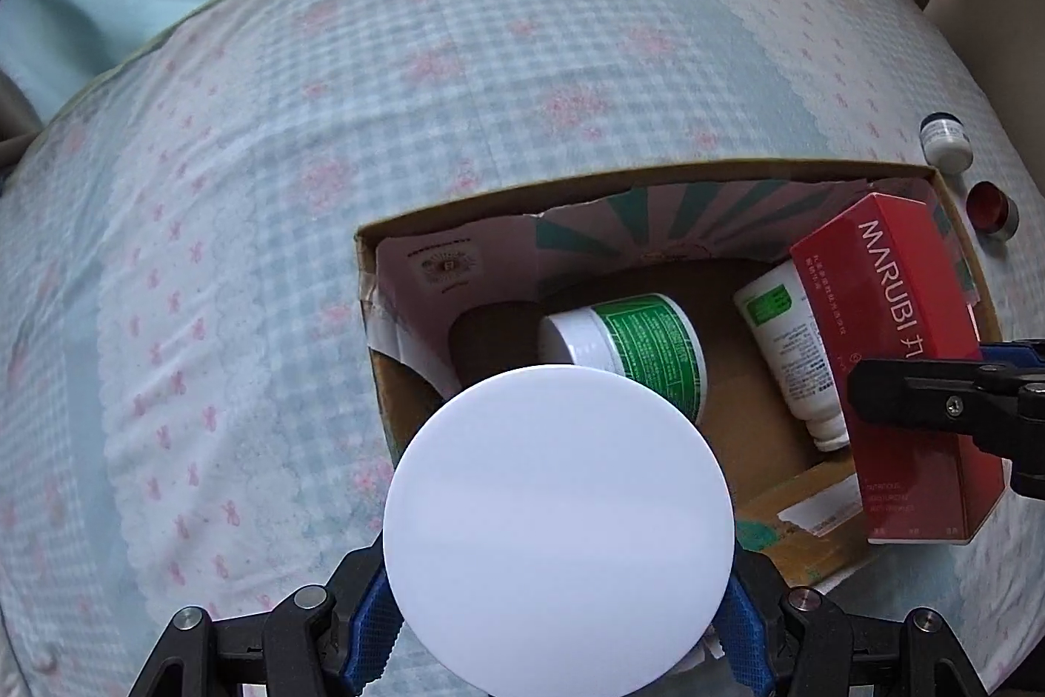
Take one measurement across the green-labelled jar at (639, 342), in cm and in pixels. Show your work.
Physical size: about 6.5 cm
Opposite edges: (562, 312), (706, 369)
Size in pixels = sqrt((706 - 562)^2 + (369 - 312)^2) = 155 px
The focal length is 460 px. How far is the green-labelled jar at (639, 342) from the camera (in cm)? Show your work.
Distance from the camera = focal length * physical size / size in pixels = 460 * 6.5 / 155 = 19.3 cm
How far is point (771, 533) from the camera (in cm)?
18.9
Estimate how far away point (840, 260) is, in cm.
11.3
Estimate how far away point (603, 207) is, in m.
0.171
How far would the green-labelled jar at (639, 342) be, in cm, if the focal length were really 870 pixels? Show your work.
Distance from the camera = focal length * physical size / size in pixels = 870 * 6.5 / 155 = 36.5 cm
